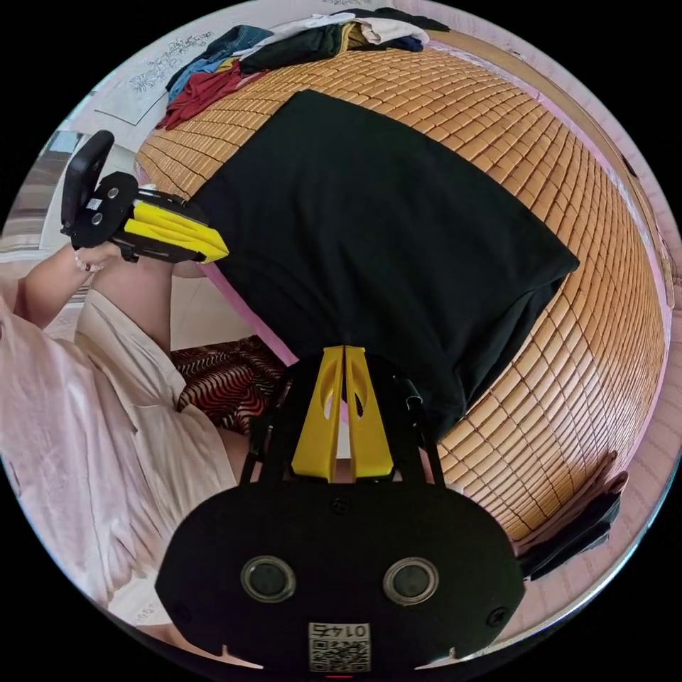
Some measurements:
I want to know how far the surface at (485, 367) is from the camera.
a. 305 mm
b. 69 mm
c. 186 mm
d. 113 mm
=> c.
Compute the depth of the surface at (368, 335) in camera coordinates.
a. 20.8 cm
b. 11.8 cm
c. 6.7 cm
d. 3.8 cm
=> a.
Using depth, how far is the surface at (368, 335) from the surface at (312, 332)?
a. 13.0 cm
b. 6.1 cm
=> b.
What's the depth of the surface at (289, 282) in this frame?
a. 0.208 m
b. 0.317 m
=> a.
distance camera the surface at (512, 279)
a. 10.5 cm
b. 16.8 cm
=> b.
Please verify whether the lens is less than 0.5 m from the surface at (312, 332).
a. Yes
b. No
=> a.
